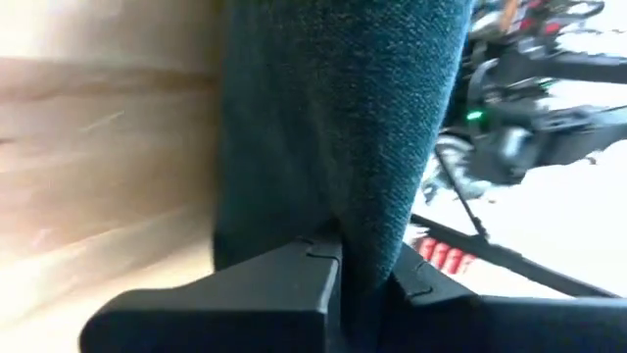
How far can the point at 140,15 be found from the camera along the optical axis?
0.150m

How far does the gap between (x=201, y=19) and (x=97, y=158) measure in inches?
3.70

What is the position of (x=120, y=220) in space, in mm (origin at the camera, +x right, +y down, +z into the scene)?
(-109, 23, 175)

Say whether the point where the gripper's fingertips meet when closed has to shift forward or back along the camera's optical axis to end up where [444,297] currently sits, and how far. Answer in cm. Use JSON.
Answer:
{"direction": "back", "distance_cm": 5.2}

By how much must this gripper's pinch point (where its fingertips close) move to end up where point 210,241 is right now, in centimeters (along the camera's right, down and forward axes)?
(-9.3, 2.9, 13.7)

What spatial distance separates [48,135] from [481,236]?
68.2 centimetres

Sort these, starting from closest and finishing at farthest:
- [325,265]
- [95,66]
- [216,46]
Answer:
[325,265] → [95,66] → [216,46]

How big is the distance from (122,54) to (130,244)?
0.106 m

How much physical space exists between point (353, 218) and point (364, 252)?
10 mm

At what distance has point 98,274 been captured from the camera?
6.86 inches

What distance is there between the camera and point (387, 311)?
2.58 inches

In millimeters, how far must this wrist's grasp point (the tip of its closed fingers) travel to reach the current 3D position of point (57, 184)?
133

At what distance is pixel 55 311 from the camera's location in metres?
0.161

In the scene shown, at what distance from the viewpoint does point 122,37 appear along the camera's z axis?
0.147 meters

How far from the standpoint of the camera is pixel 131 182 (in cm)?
17.4

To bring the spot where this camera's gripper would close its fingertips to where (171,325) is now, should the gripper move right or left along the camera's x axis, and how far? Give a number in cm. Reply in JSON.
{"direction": "left", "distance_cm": 2.6}

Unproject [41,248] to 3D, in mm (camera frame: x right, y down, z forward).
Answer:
(-128, 32, 146)

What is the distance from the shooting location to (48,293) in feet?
0.509

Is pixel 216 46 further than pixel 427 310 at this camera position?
Yes

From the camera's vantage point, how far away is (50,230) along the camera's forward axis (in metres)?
0.147

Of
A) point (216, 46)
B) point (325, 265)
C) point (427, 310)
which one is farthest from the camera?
point (216, 46)

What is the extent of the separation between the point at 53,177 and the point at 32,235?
1.09 inches

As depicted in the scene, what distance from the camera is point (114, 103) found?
0.153 meters

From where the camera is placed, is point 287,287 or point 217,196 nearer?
point 287,287

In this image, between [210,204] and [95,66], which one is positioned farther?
[210,204]

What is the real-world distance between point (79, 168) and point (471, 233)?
0.658 meters

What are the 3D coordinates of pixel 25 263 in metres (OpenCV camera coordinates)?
(-0.132, 0.038, 0.143)
